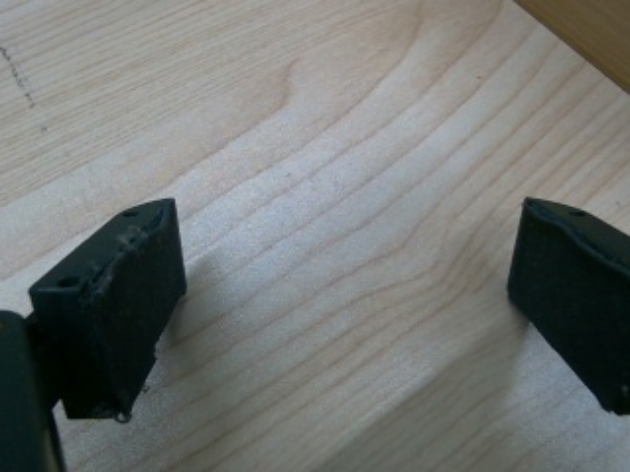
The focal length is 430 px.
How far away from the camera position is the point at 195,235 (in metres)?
0.104

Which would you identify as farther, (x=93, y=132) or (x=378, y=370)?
(x=93, y=132)

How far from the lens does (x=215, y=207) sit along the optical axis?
10.7 centimetres

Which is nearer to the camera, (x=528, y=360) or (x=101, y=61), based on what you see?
(x=528, y=360)

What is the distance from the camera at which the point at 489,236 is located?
0.343 ft

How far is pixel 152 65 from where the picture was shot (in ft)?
0.416

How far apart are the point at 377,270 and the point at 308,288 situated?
0.055ft

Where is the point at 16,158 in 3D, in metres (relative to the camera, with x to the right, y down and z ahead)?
(-0.079, -0.021, 0.112)

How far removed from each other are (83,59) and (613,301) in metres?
0.146

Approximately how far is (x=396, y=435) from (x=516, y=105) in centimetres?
9.6

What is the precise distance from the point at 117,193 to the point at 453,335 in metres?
0.089

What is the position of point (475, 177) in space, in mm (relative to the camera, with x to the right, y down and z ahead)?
(42, -15, 112)

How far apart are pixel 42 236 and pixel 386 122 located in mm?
93

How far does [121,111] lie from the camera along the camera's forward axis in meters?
0.120

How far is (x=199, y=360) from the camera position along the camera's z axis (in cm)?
9.2

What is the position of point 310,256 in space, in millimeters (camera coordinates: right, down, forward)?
(-1, 5, 102)

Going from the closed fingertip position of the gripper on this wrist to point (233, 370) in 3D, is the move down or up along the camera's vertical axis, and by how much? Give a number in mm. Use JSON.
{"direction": "down", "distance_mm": 22}

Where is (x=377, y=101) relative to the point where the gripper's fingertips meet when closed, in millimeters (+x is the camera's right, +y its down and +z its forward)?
(7, -45, 10)

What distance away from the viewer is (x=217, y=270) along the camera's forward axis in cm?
10.0

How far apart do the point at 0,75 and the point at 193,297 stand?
93 millimetres

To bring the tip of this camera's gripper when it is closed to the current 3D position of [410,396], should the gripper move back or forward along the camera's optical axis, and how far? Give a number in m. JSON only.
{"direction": "back", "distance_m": 0.023}

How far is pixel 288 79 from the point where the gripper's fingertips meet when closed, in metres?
0.057

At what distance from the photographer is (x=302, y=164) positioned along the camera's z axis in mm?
113

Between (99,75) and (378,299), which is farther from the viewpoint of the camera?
(99,75)

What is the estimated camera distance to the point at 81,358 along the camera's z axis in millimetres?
63
